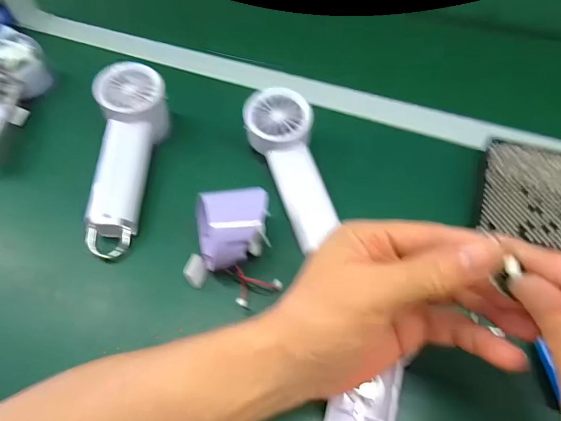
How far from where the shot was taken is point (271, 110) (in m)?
0.370

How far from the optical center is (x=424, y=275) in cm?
17.8

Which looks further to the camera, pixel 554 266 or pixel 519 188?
pixel 519 188

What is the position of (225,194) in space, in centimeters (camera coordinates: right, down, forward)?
(-4.4, -1.3, 30.3)

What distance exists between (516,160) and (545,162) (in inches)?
0.98

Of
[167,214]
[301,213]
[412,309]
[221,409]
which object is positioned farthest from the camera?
[167,214]

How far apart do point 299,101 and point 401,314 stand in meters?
0.230

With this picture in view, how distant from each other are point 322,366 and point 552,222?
256 mm

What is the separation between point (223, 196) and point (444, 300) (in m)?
0.174

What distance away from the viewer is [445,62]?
116.5cm

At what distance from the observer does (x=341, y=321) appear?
18.0 cm

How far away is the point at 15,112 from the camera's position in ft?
1.425

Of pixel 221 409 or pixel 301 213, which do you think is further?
pixel 301 213

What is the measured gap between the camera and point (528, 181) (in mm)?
347

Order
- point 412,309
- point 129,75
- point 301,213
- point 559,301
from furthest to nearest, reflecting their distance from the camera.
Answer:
1. point 129,75
2. point 301,213
3. point 412,309
4. point 559,301

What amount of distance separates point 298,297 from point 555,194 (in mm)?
277

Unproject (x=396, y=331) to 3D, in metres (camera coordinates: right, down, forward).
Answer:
(0.069, 0.073, 0.228)

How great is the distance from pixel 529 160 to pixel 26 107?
0.550 metres

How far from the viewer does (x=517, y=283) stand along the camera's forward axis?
0.562ft

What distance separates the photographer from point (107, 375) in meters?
0.220

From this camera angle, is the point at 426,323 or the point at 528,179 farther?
the point at 528,179

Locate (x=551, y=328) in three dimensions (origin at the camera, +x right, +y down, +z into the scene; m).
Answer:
(0.117, 0.051, 0.164)

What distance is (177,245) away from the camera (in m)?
0.453
